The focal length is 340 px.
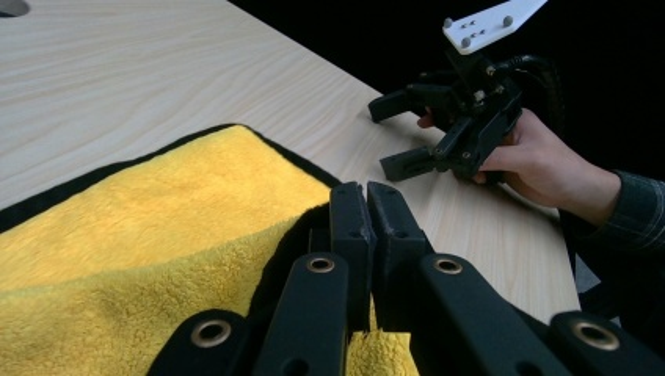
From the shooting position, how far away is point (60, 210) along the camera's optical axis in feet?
0.54

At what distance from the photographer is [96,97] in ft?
0.76

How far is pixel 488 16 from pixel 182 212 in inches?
10.16

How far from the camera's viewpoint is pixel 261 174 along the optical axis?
235 mm

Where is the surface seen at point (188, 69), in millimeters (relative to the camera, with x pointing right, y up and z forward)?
(-127, 105, 300)

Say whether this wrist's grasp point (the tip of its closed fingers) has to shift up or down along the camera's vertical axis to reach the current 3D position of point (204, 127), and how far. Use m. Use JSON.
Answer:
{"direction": "up", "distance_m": 0.053}

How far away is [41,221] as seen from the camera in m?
0.16

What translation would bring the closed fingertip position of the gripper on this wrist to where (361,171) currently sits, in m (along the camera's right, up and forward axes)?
(0.015, 0.022, 0.181)

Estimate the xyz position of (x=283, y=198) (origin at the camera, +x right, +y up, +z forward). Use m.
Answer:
(-0.033, -0.007, 0.230)

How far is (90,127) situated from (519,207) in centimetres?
37.9

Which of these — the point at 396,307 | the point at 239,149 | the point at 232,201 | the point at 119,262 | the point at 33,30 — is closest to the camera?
the point at 396,307

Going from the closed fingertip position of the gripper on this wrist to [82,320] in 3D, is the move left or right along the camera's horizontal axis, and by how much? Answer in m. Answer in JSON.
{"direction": "left", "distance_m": 0.085}

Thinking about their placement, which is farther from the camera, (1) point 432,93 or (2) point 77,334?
(1) point 432,93

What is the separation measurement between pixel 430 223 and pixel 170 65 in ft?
0.85

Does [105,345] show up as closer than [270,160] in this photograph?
Yes

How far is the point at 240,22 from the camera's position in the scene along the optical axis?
1.370 feet

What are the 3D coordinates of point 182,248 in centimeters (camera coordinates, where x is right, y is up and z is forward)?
(-7.8, -3.1, 17.7)

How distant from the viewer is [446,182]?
332 mm

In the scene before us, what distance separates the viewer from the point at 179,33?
339 mm

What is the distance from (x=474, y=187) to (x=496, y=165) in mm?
60

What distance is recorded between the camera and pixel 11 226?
151 mm

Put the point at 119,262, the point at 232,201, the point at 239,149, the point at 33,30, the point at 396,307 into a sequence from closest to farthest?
the point at 396,307 → the point at 119,262 → the point at 232,201 → the point at 239,149 → the point at 33,30

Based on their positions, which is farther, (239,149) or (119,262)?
(239,149)

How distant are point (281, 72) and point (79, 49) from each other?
177 mm

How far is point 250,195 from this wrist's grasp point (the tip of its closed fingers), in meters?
0.12

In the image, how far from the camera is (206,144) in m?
0.23

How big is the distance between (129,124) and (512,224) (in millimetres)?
331
